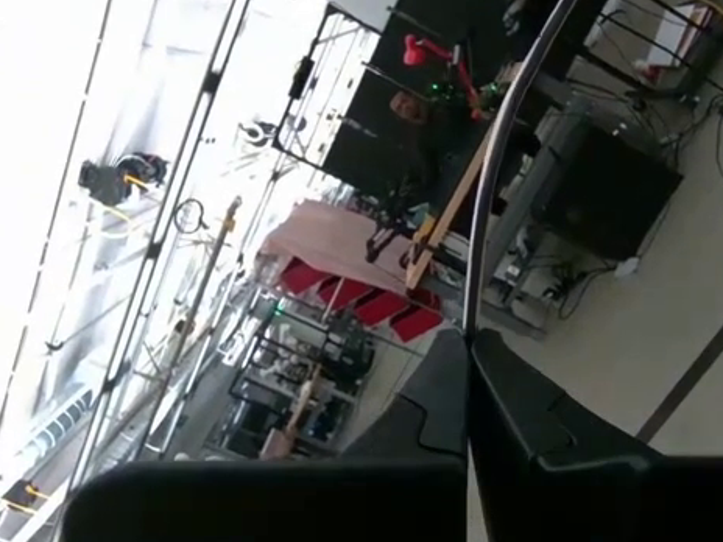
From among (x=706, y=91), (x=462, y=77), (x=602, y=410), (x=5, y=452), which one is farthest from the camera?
(x=5, y=452)

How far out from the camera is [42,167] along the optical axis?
364.2 centimetres

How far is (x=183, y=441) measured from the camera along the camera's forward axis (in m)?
4.595

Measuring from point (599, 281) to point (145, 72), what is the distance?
3.450 meters

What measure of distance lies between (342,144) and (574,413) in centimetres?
417.5

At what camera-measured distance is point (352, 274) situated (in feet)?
12.210

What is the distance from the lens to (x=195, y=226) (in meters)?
4.194

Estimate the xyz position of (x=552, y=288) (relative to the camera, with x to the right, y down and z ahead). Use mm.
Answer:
(1135, 106, 2890)

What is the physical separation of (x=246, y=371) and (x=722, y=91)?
3979 millimetres

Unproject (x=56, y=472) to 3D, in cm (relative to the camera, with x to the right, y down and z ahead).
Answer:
(-234.5, 156.8, 417.6)

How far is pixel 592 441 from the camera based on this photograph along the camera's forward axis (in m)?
0.058

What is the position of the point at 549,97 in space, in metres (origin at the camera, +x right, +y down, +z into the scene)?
(0.944, -0.875, 2.442)

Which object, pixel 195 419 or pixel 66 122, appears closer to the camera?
pixel 66 122

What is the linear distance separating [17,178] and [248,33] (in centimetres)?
182.0

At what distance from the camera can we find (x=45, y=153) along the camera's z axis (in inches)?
142.75

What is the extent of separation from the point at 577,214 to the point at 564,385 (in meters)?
0.836

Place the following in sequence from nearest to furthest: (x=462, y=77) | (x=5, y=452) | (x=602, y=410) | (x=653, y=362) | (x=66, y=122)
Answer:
(x=653, y=362) → (x=602, y=410) → (x=462, y=77) → (x=66, y=122) → (x=5, y=452)

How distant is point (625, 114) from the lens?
249.8 cm

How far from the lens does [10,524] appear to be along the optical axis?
3.858 meters

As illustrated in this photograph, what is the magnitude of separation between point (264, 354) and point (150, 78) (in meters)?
2.347

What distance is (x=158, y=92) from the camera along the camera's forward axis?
3.907 m

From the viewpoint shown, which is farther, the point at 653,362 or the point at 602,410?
the point at 602,410

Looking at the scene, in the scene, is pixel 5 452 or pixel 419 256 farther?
pixel 5 452
